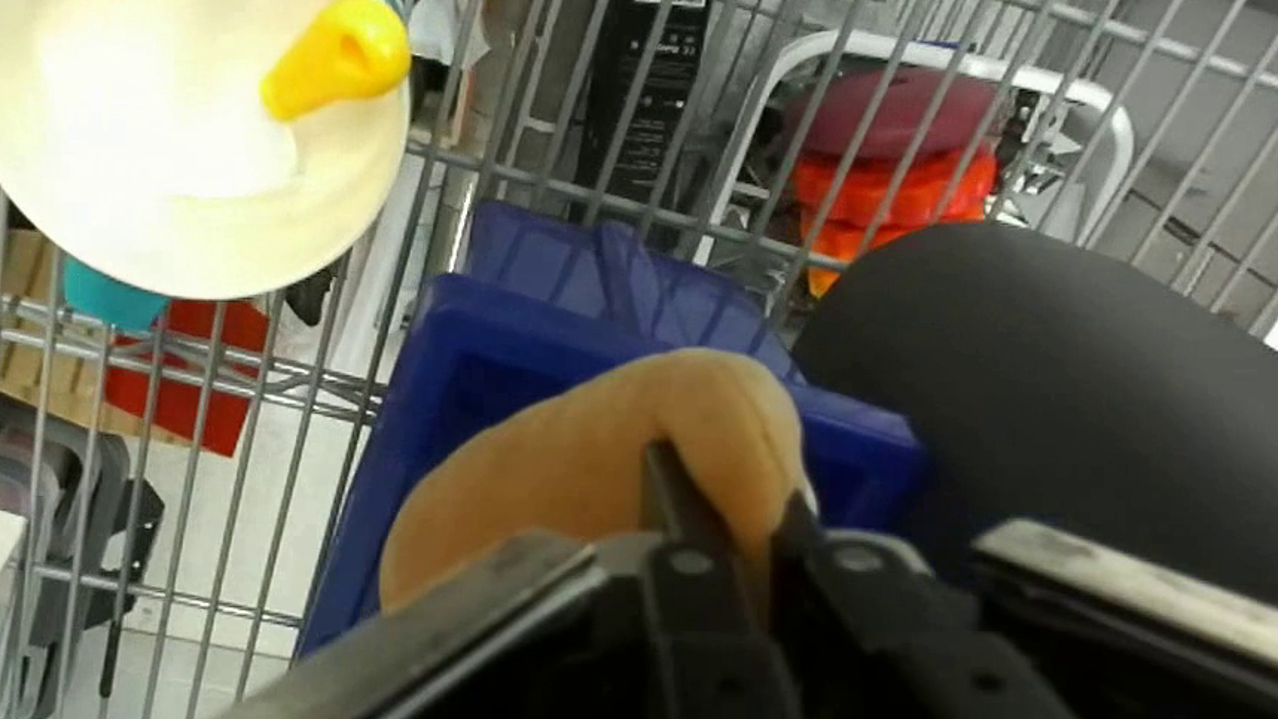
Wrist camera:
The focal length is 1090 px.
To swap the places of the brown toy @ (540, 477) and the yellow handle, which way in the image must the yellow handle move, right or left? right
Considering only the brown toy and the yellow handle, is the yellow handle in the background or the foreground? the background
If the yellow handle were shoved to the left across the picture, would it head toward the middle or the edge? the edge
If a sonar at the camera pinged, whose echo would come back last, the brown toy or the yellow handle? the yellow handle
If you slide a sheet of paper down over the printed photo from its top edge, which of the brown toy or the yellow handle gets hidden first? the yellow handle
